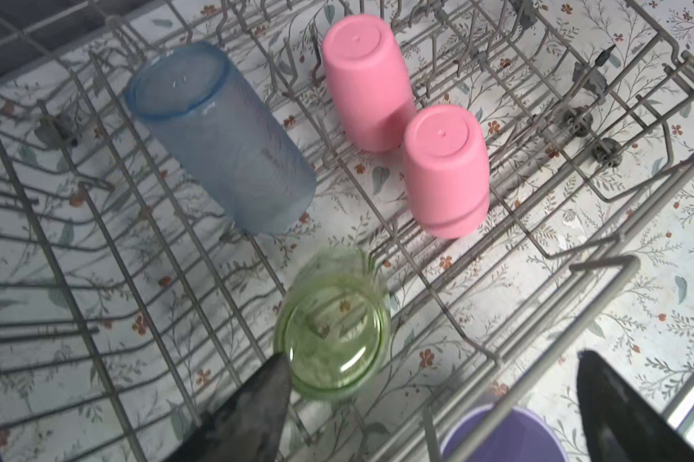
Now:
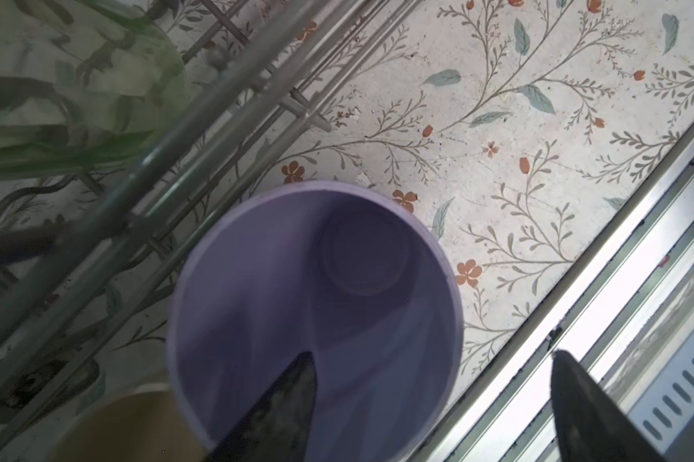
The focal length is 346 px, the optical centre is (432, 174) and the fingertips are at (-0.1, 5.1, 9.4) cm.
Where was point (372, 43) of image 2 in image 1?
[486, 274]
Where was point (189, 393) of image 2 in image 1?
out of view
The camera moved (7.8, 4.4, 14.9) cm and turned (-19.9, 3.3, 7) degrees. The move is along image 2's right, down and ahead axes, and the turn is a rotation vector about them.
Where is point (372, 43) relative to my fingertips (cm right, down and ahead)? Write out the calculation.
Same point in image 1: (486, 274)
Lens distortion: small, but non-square pixels can throw off triangulation
Estimated depth ≈ 22.5 cm
Right of the camera ≈ -3.9 cm
Down from the camera ≈ -8.0 cm
From the fingertips = (right, down, depth) - fingertips = (-3.9, -8.0, 22.5) - (-0.1, 5.1, 9.4) = (-3.8, -13.1, 13.1) cm
Is that point where the fingertips would close? no
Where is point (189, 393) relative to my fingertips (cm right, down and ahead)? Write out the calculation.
Same point in image 1: out of view, so can't triangulate
Estimated depth ≈ 9.6 cm
Right of the camera ≈ -6.8 cm
Down from the camera ≈ 5.7 cm
From the fingertips = (right, down, depth) - fingertips = (-6.8, 5.7, 9.6) - (-0.1, 5.1, 9.4) = (-6.7, 0.6, 0.2) cm
Is that point where the fingertips would close? no
